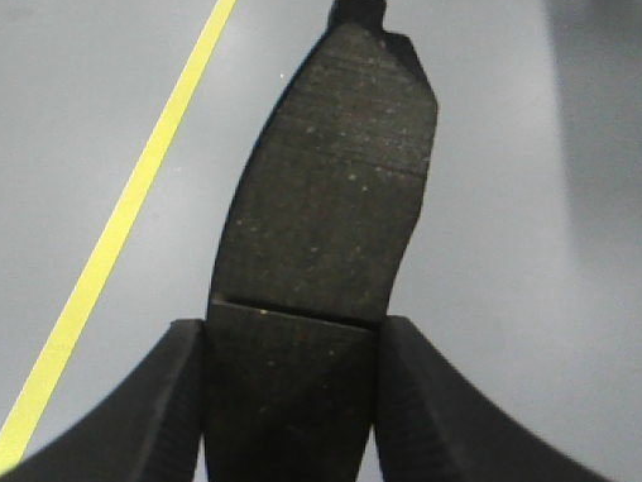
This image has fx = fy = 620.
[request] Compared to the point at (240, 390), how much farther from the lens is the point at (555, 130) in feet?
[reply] 5.1 ft more distance.
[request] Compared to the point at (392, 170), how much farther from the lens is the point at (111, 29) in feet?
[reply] 5.6 ft more distance.
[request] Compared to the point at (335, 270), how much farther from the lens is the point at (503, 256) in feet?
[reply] 4.2 ft more distance.
